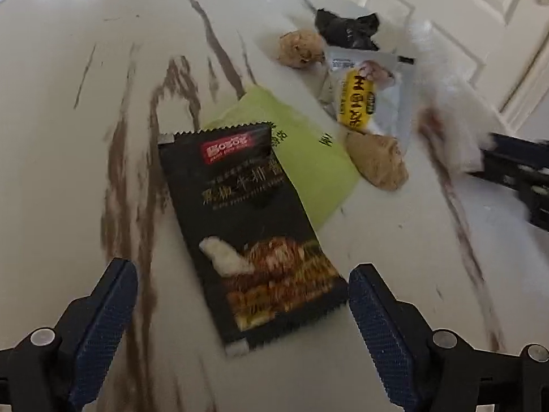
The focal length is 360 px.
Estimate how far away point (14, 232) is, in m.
0.136
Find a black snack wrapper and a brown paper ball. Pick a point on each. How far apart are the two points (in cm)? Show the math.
Black snack wrapper: at (263, 268), depth ≈ 13.5 cm
Brown paper ball: at (376, 156), depth ≈ 18.1 cm
Difference across the image ≈ 7.9 cm
Depth difference = 18.1 - 13.5 = 4.6 cm
Straight-line distance = sqrt(difference across the image^2 + depth difference^2) = sqrt(7.9^2 + 4.6^2) = 9.1 cm
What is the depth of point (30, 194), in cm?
15.1
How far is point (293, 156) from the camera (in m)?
0.181
